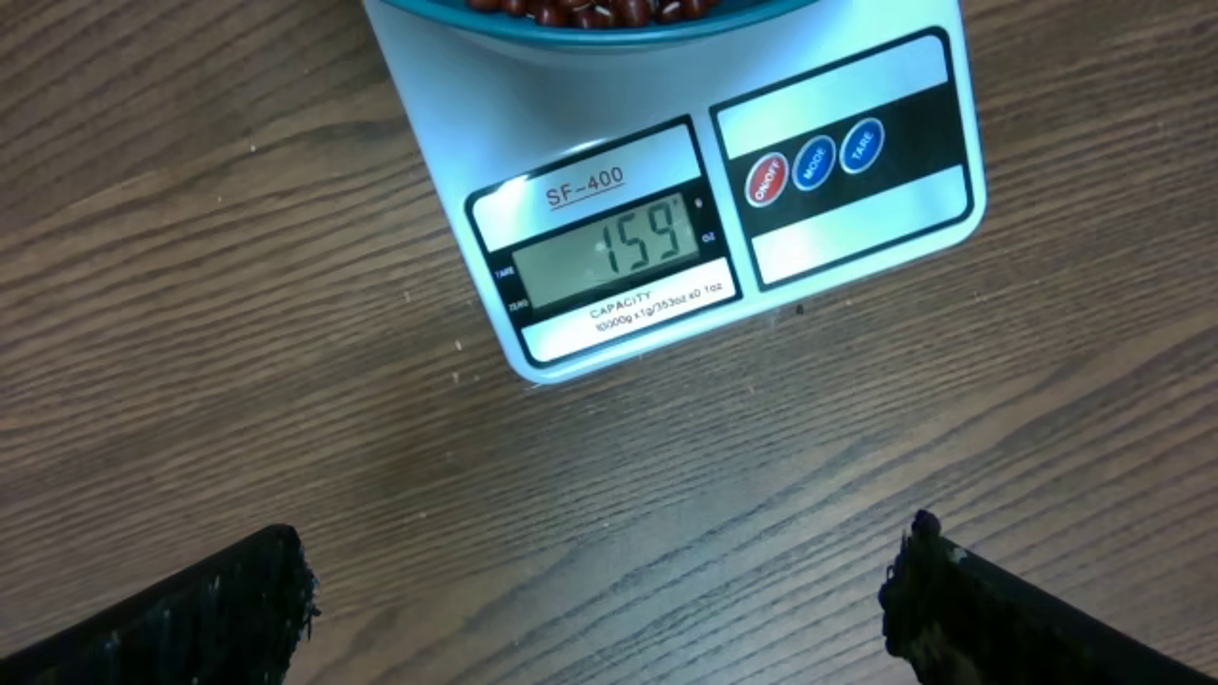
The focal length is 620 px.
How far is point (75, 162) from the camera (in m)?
0.191
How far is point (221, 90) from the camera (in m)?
0.188
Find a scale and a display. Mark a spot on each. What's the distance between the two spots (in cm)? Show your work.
Scale: pixel (682, 181), depth ≈ 17.7 cm
Display: pixel (636, 240), depth ≈ 18.1 cm
Difference across the image ≈ 2.1 cm
Depth difference = 18.1 - 17.7 = 0.4 cm
Straight-line distance = √(difference across the image² + depth difference²) = √(2.1² + 0.4²) = 2.1 cm
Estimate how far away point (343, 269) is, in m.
0.199
